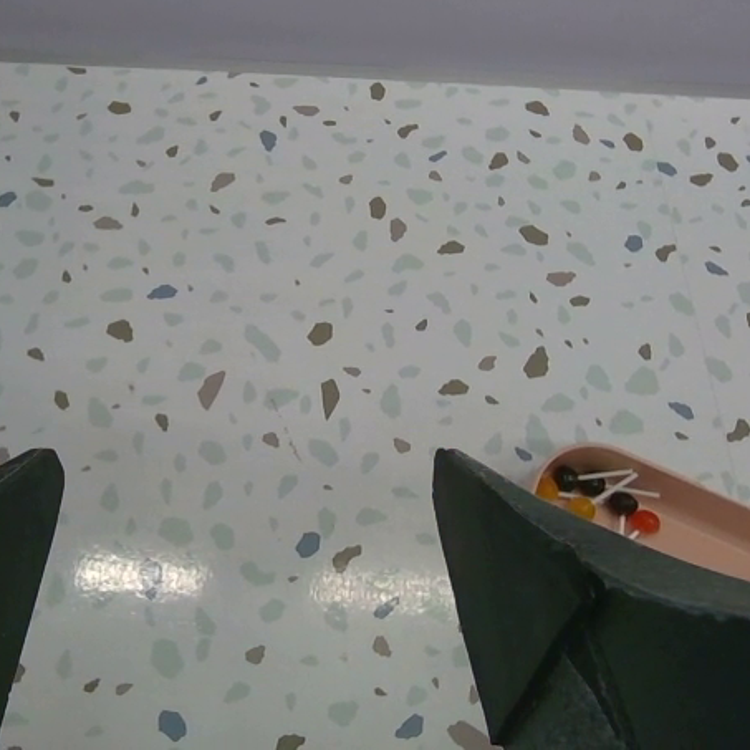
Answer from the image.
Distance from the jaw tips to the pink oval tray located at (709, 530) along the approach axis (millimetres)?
Looks like 86 millimetres.
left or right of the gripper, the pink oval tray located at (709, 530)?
Right.
